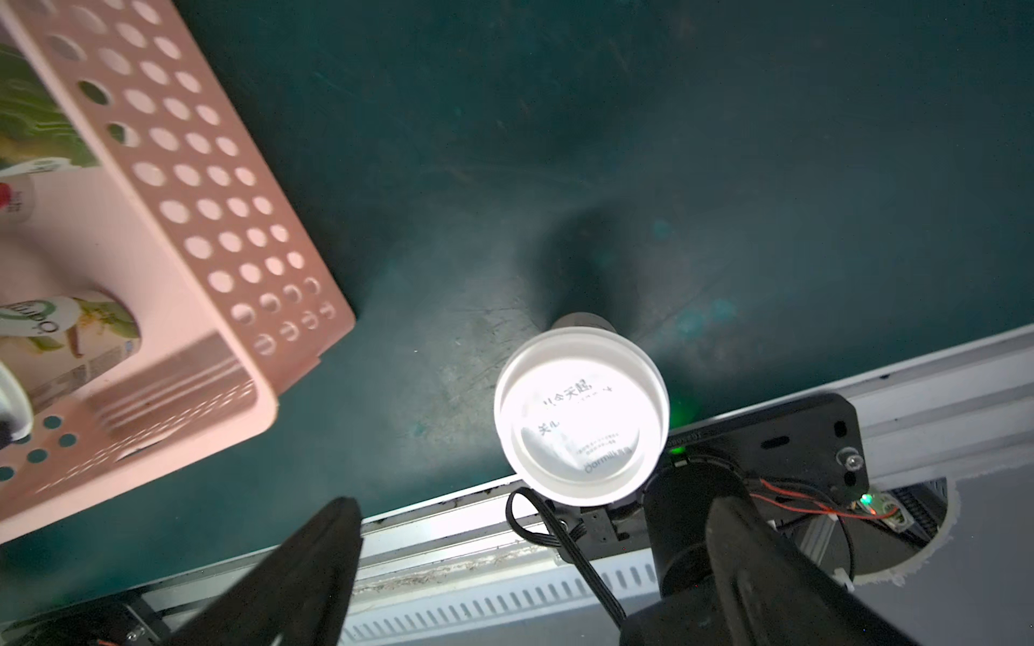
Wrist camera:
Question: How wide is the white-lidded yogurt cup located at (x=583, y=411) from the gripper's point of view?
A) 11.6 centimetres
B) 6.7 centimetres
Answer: B) 6.7 centimetres

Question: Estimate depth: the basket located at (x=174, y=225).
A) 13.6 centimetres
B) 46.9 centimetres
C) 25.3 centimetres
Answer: A) 13.6 centimetres

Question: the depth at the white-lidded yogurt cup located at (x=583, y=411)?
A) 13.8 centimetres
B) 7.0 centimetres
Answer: A) 13.8 centimetres

